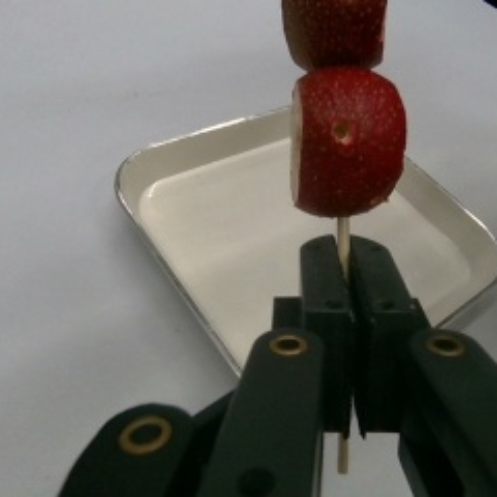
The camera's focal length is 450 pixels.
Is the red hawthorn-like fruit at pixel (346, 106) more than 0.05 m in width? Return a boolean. false
